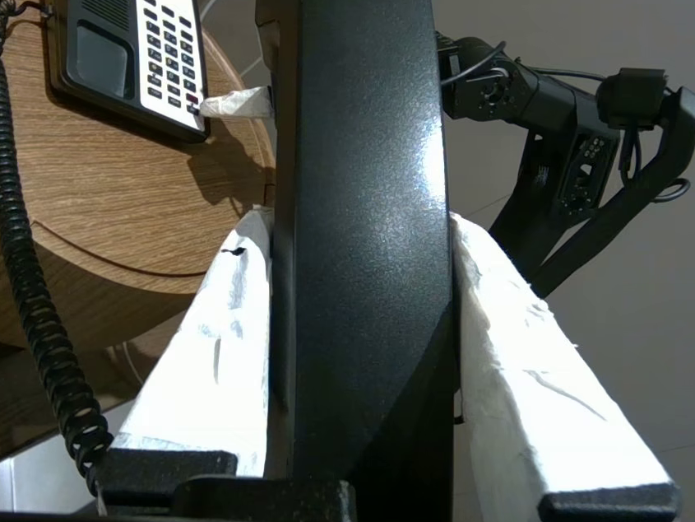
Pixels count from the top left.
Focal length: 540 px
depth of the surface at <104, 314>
0.425 meters
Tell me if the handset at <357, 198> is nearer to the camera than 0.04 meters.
No
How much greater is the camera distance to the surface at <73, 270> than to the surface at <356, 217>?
0.264 meters
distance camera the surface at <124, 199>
0.445 meters
